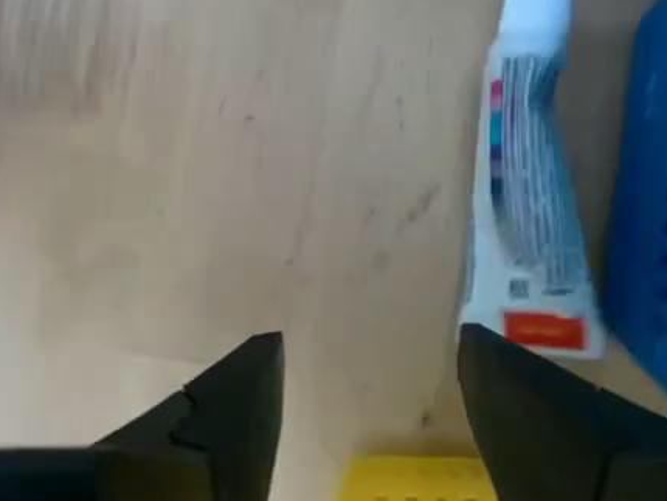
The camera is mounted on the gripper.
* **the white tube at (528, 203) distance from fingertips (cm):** 5
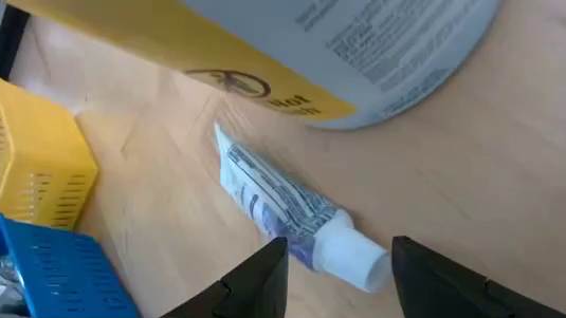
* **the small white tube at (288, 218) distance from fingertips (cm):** 4
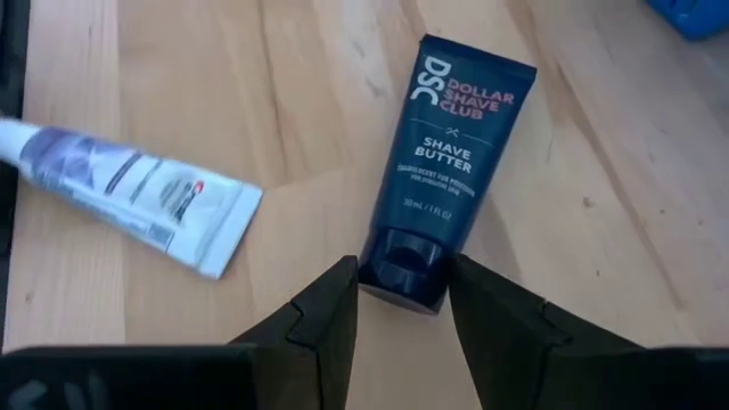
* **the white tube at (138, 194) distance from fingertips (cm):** 10
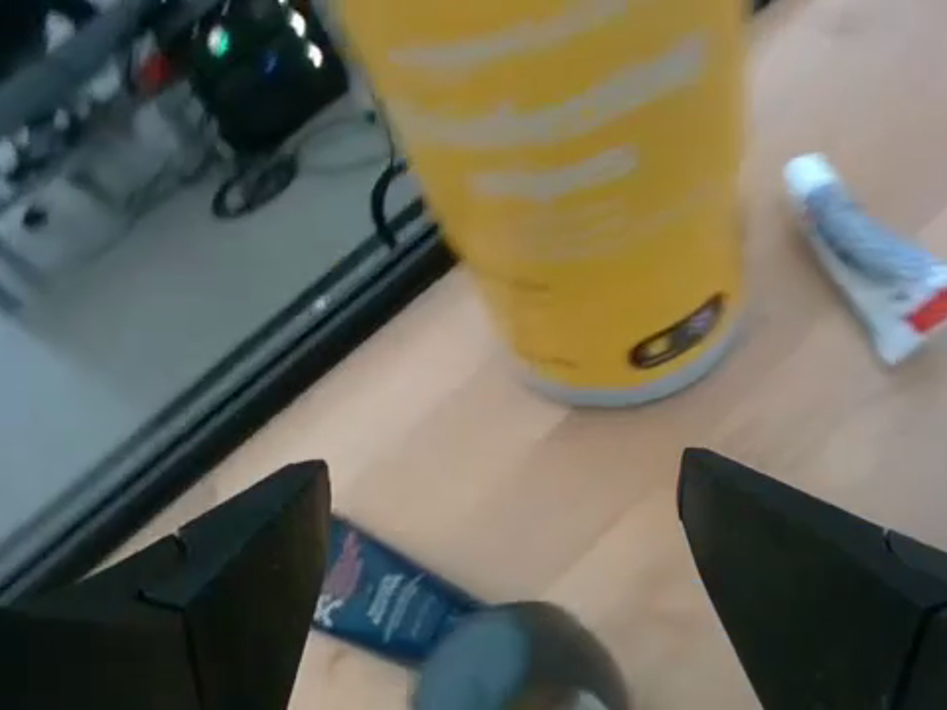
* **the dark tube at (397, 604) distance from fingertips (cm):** 13
